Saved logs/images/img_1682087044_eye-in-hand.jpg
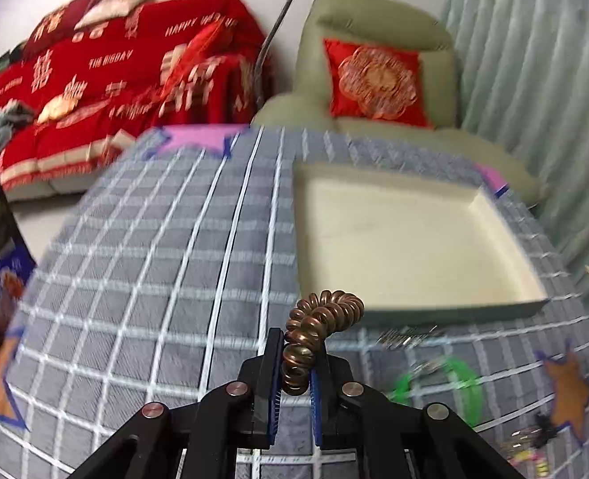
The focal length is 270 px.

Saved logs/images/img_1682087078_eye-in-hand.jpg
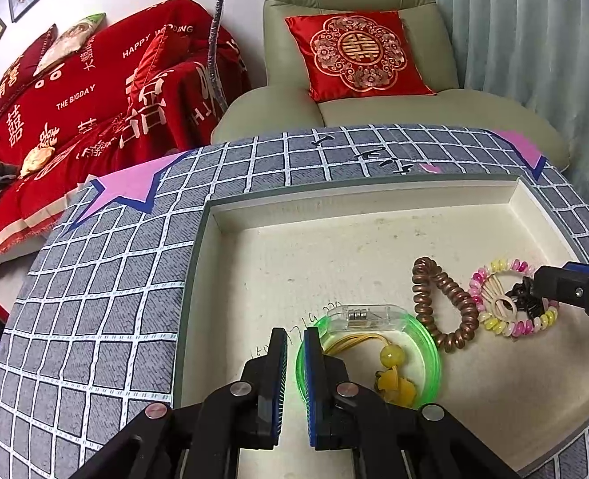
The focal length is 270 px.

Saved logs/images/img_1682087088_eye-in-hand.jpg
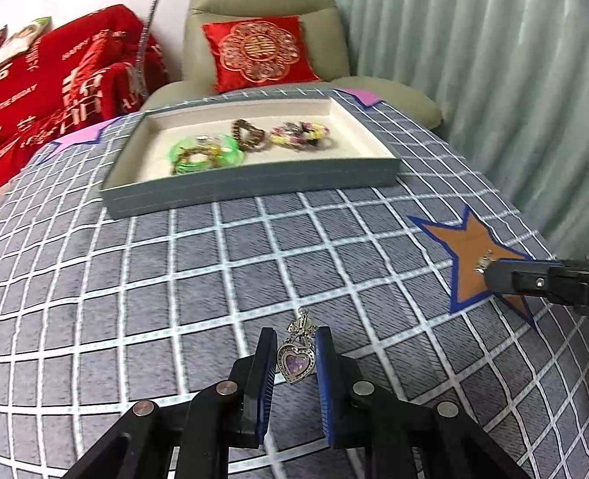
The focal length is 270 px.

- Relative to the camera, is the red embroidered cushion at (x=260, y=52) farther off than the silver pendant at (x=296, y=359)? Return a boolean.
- True
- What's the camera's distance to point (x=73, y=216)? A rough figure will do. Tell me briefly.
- Estimated at 0.22 metres.
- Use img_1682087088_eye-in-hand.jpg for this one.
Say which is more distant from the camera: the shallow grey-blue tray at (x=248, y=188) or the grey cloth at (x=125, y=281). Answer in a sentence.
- My answer is the shallow grey-blue tray.
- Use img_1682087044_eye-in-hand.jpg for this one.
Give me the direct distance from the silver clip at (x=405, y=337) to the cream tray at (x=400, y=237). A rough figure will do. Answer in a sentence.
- They're about 0.12 metres apart.
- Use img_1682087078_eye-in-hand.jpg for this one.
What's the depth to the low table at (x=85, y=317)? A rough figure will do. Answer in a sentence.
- I'd say 0.18 metres.
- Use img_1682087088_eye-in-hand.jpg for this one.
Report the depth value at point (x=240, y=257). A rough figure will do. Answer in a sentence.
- I'd estimate 0.20 metres.
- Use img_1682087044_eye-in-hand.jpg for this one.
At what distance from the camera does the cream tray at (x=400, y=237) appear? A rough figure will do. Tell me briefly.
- Somewhere near 0.29 metres.
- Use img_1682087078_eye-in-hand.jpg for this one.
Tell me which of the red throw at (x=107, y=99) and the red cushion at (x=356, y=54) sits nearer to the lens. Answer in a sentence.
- That would be the red cushion.
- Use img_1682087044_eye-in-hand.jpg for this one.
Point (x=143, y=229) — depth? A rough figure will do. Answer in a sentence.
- I'd estimate 0.26 metres.
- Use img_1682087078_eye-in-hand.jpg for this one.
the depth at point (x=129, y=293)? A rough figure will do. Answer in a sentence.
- Point (x=129, y=293) sits about 0.19 metres away.
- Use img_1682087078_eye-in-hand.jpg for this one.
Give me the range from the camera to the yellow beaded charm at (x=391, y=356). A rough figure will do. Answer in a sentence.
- The yellow beaded charm at (x=391, y=356) sits about 0.13 metres away.
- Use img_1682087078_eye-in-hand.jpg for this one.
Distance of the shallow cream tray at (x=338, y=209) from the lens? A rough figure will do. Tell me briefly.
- Maybe 0.22 metres.
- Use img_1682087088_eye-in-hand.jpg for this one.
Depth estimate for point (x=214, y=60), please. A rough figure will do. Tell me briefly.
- Depth: 0.90 metres.
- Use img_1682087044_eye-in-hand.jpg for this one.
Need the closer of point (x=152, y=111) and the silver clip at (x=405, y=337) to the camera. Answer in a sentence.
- That's the silver clip at (x=405, y=337).
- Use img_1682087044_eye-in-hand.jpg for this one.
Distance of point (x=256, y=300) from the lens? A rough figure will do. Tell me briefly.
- Roughly 0.22 metres.
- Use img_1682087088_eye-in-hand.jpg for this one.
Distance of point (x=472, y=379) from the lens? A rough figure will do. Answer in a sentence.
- Point (x=472, y=379) sits about 0.14 metres away.
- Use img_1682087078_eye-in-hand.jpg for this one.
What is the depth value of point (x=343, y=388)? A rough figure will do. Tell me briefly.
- Close to 0.08 metres.
